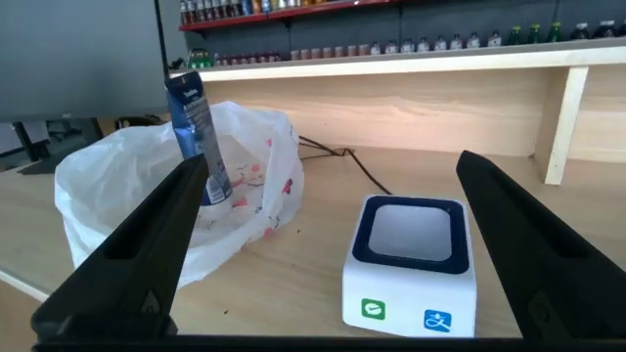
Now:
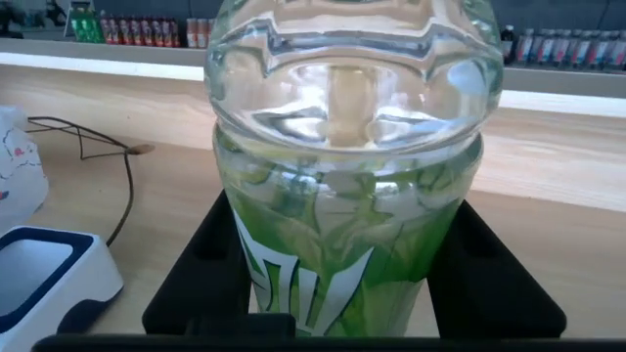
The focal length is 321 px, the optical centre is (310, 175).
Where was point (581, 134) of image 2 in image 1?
out of view
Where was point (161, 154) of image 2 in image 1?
[365, 154]
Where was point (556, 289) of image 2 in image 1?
out of view
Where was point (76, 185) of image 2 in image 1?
[312, 181]
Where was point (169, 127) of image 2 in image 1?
[372, 130]
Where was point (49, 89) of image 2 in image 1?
[253, 106]
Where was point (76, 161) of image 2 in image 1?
hidden
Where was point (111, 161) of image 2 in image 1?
[325, 162]
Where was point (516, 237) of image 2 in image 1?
out of view
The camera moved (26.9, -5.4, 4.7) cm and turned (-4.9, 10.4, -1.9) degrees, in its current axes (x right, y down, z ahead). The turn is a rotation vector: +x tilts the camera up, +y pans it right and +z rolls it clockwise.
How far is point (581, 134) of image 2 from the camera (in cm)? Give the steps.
Match in image 1: out of view, so can't triangulate
Depth ~ 37.9 cm
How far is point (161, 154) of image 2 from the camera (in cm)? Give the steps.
Match in image 1: (365, 154)
Lens distortion: small
Corrected for the turn = (365, 154) rotated by (4.9, -10.4, 1.9) degrees = (308, 128)
Disparity in x = 308 - 161 = 147 px
Pixels from centre = 308 - 310 = -2 px
Depth = (focal length * move right - pixels from centre * move ahead) / disparity = (321 * 26.9 - (-2) * 4.7) / 147 = (8634.9 - (-9.4)) / 147 = 8644.3 / 147 = 58.8 cm
